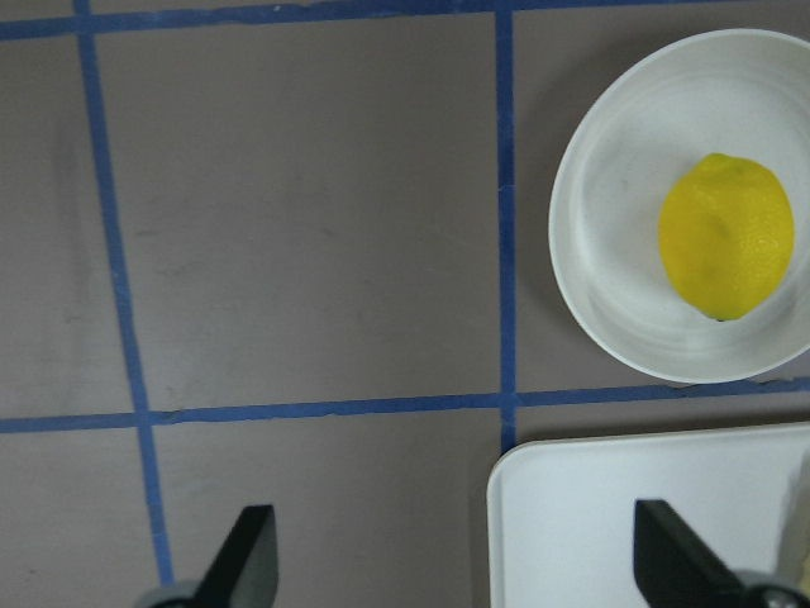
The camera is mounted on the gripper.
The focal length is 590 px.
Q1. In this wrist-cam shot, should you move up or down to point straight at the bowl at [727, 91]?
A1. up

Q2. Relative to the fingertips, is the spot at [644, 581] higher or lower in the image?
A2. lower

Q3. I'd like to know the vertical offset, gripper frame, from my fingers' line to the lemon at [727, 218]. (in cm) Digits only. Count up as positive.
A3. +8.5

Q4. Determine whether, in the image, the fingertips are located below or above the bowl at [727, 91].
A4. below

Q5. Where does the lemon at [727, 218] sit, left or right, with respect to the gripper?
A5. right

